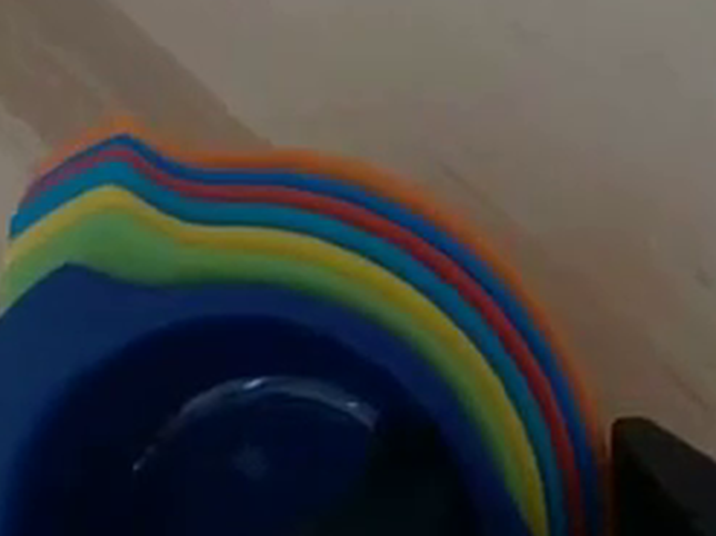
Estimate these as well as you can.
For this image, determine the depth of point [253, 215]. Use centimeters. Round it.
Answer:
9 centimeters
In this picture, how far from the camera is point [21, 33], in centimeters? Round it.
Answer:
17 centimeters
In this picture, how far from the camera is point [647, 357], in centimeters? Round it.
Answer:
14 centimeters
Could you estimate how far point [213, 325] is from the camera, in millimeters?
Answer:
91 millimeters
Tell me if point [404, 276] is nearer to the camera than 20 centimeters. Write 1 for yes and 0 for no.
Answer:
1
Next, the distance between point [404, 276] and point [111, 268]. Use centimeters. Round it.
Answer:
3 centimeters
